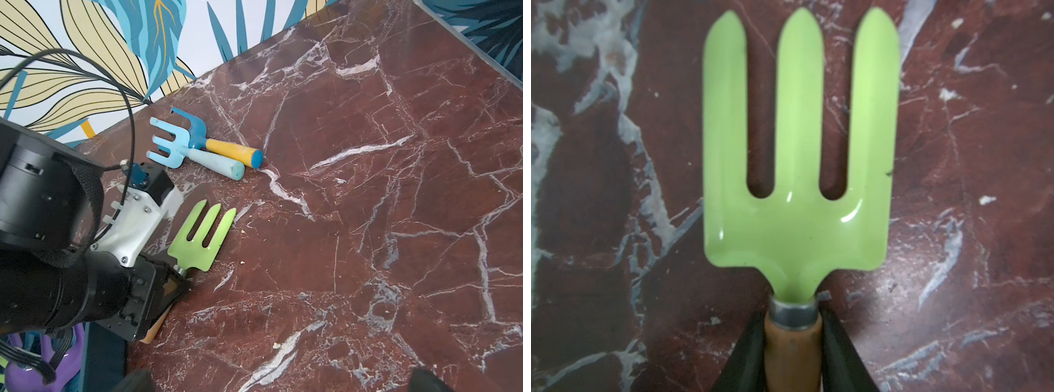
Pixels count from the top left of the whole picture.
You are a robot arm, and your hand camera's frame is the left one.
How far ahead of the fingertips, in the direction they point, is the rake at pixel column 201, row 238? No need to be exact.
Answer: 257 millimetres
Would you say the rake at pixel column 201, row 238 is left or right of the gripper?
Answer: left
